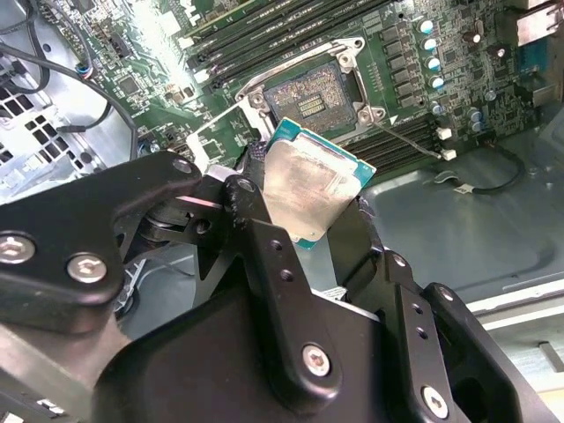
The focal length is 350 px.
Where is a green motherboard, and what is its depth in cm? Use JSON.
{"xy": [435, 68], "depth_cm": 24.9}
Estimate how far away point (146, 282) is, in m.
0.358
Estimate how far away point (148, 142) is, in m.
0.293
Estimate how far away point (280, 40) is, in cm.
24.5
